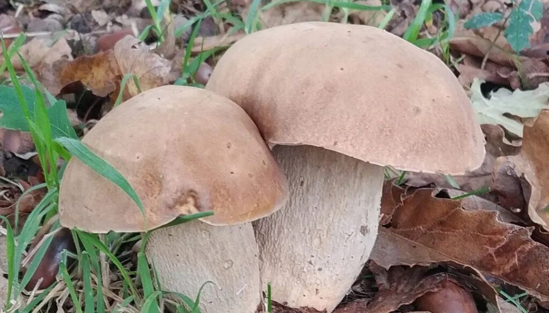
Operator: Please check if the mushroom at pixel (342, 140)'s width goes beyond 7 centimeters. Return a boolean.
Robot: true
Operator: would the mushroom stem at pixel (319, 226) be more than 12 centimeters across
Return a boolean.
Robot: false
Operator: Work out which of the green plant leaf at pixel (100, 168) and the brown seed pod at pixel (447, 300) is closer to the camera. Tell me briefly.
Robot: The nearer one is the green plant leaf.
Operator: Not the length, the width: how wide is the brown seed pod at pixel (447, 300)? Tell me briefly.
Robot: 1.5 centimeters wide.
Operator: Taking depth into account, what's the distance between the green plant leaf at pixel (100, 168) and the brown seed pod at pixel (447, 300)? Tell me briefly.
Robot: About 17.2 centimeters.
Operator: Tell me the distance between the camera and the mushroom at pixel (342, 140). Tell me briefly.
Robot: About 29.2 centimeters.
